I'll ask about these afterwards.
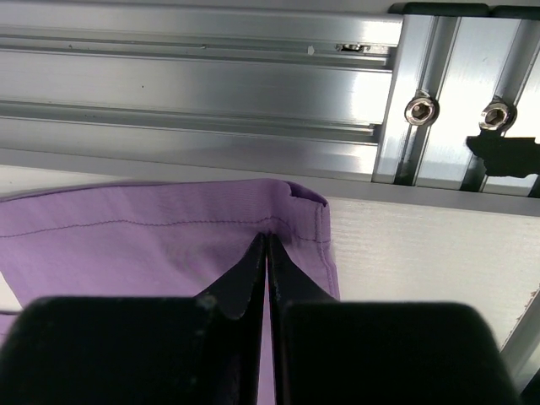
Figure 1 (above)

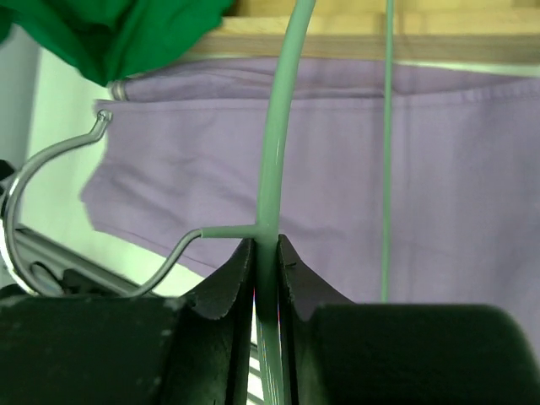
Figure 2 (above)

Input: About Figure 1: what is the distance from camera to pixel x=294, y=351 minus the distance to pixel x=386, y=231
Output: approximately -111 mm
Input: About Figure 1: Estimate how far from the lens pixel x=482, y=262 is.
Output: approximately 144 mm
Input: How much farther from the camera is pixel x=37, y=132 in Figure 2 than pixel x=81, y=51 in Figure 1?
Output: 458 mm
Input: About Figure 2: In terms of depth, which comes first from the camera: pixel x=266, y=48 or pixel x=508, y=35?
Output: pixel x=508, y=35
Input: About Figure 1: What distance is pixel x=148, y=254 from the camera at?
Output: approximately 159 mm
